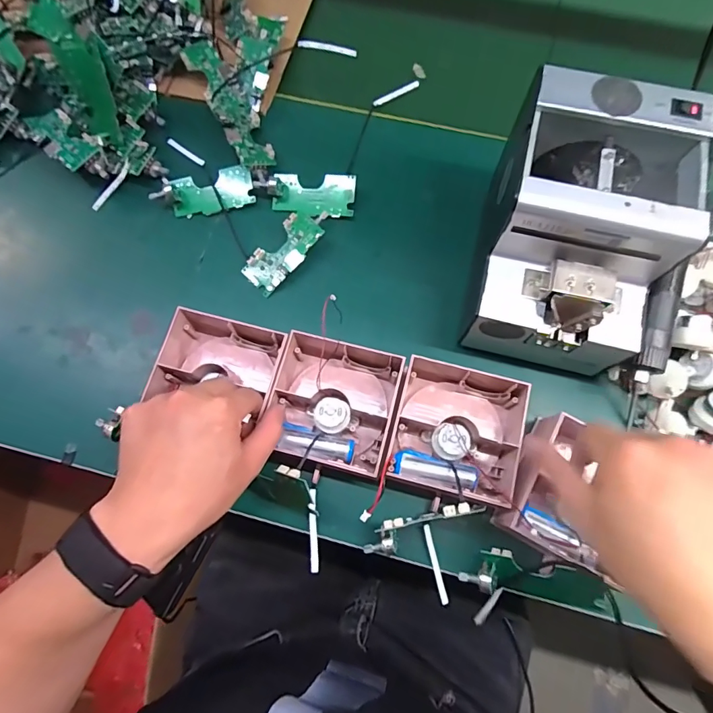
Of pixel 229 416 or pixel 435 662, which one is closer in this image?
pixel 229 416

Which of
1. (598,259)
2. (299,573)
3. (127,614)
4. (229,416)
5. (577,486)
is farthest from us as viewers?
(127,614)

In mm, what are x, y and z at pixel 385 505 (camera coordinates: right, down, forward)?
(25, 130, 387)

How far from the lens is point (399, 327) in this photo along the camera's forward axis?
48.6cm

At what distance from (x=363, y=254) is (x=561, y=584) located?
0.34 m

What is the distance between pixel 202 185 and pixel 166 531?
347 millimetres

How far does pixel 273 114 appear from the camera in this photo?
496mm

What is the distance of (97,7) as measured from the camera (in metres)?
0.46

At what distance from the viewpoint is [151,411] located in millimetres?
296

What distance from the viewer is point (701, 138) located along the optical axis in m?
0.31

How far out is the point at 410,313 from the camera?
0.48 m

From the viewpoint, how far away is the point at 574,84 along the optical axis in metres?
0.32

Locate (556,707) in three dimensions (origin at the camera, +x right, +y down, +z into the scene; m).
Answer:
(0.417, 0.733, 0.930)

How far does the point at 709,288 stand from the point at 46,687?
0.57 m

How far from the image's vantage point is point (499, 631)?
47.5 cm

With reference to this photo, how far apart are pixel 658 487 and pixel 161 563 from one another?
0.28 m

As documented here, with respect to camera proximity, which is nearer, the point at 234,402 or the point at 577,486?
the point at 577,486

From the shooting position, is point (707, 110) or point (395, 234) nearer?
point (707, 110)

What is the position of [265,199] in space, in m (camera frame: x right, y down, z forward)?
(-0.094, -0.164, 0.465)

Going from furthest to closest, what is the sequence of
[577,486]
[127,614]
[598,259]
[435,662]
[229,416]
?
1. [127,614]
2. [435,662]
3. [598,259]
4. [229,416]
5. [577,486]

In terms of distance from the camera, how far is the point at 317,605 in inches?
18.98

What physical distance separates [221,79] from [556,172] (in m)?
0.36

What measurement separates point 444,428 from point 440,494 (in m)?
0.06
